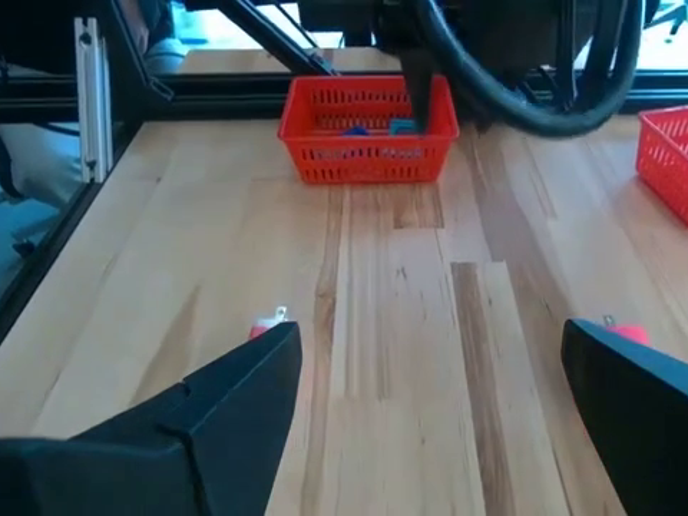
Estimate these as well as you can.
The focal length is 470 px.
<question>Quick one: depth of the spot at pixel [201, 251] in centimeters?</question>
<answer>About 39.2cm.</answer>
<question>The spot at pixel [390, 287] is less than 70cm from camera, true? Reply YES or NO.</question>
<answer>YES.</answer>
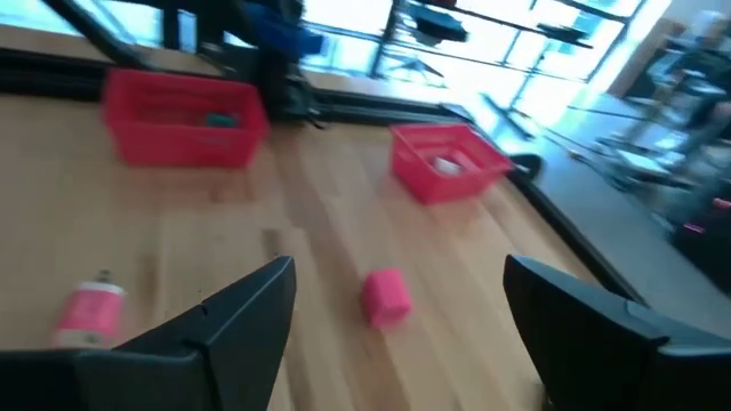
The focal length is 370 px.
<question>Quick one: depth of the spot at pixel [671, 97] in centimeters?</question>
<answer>About 295.2cm.</answer>
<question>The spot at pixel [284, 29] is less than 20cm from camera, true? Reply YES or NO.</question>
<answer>NO.</answer>
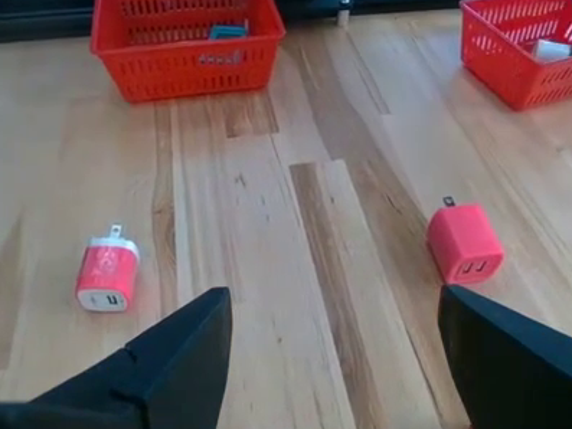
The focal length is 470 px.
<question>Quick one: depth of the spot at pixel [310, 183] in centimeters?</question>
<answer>About 35.4cm.</answer>
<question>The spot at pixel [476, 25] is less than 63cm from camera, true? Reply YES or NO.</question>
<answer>YES.</answer>
